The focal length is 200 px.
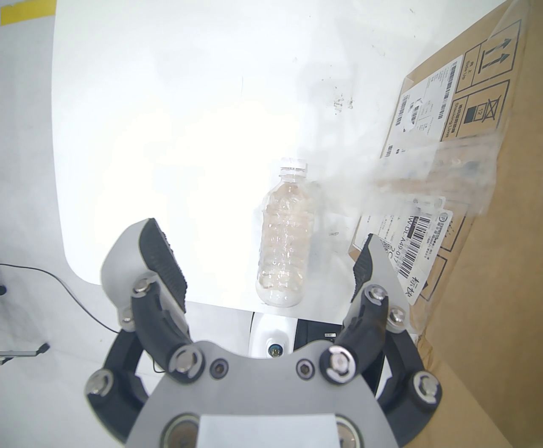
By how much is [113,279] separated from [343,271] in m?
0.284

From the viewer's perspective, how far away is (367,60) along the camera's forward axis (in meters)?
0.228

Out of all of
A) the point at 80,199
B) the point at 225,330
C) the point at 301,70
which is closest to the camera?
the point at 301,70

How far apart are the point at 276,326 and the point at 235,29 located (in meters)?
0.721

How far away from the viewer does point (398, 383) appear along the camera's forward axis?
0.066 metres

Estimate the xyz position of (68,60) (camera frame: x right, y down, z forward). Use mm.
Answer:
(-273, -231, 249)

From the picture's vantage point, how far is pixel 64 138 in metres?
0.278

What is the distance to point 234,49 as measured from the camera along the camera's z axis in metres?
0.236

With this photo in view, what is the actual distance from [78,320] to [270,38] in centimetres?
163.9

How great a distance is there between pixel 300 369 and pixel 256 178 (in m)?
0.242

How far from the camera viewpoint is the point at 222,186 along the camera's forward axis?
280 mm

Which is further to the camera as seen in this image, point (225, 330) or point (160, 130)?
point (225, 330)

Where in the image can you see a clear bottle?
[289, 213]

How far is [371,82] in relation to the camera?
233 mm

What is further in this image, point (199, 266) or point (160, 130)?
point (199, 266)

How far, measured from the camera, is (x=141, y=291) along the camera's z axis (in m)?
0.082

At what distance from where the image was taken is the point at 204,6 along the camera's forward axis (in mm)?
225

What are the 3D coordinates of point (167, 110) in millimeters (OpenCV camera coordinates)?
(-126, -152, 259)
